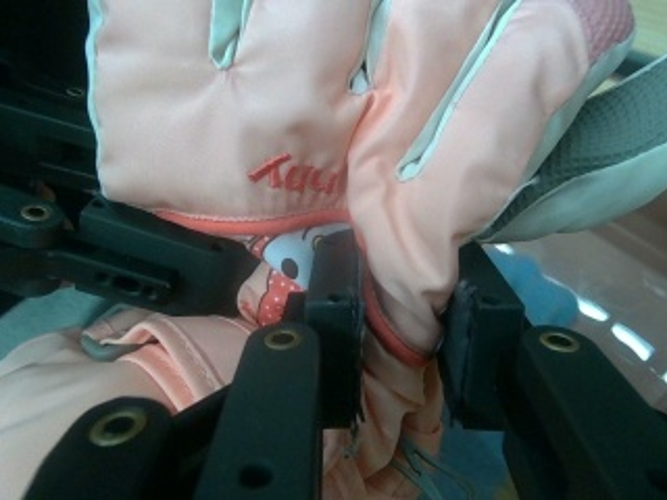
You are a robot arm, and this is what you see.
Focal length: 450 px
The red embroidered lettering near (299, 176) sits 9.3 centimetres from the camera.
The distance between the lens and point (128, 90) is 9.1 centimetres.
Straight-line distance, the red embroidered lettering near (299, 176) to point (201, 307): 3.3 centimetres.
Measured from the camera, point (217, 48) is 8.6 centimetres away.
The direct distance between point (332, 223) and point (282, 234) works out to 1.1 centimetres.
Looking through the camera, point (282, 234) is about 9.8 centimetres away.
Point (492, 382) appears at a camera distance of 7.7 centimetres.
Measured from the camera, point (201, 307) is 9.3 centimetres away.
